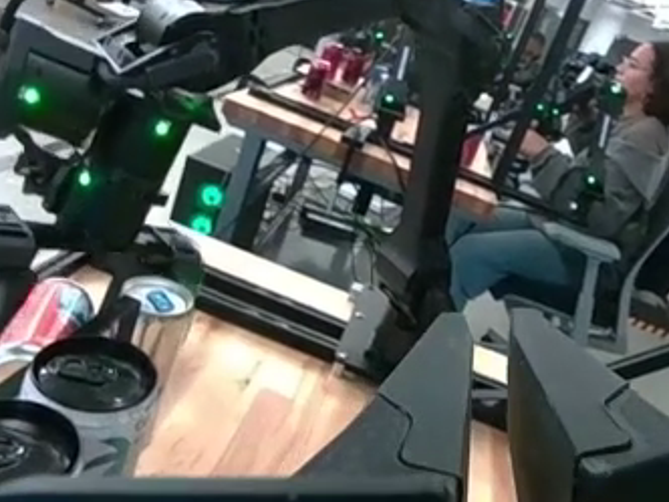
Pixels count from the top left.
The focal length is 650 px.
Input: So which is further, the surface at (595, 490) or the surface at (95, 176)?
Output: The surface at (95, 176).
Input: What is the direct line distance between the surface at (188, 420) and the surface at (500, 166)?
Output: 1.527m.
Input: please estimate depth for the surface at (162, 105)
Output: 0.477m.
Input: Is the surface at (188, 420) or is the surface at (452, 428) the farther one from the camera?
Output: The surface at (188, 420).
Input: What's the camera depth reading for the surface at (182, 13)?
Output: 0.453m.
Input: How far from the camera would you say the surface at (500, 166) is?
Output: 1.934m.
Input: what is distance between the surface at (162, 105) and the surface at (452, 428)
Output: 0.449m.
